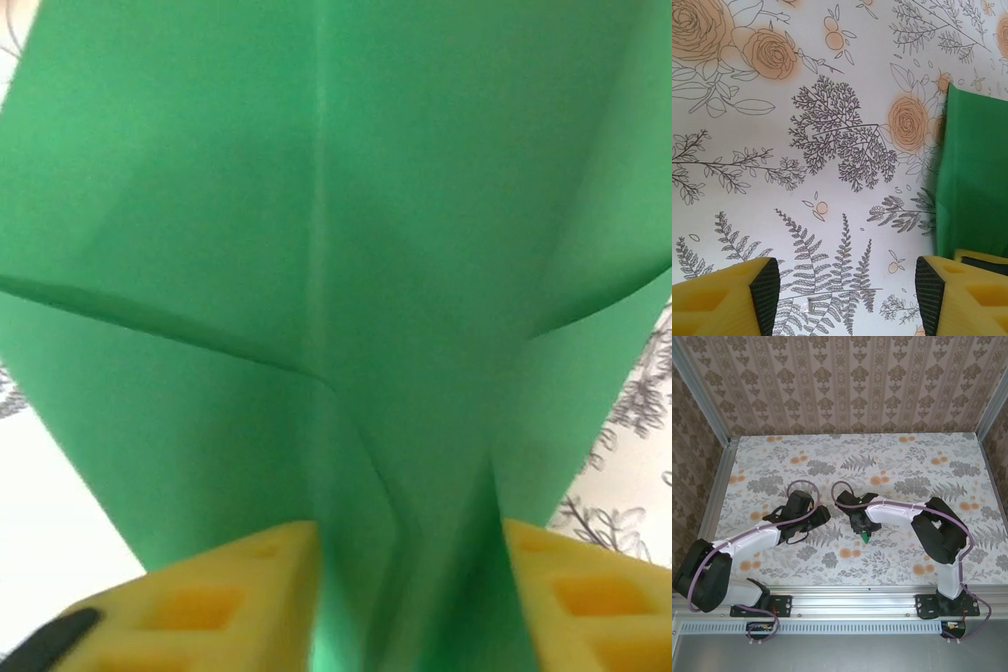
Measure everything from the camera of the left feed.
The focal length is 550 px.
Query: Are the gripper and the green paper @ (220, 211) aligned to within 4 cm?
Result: no
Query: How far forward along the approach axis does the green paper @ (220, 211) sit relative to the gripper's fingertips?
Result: 0.011 m
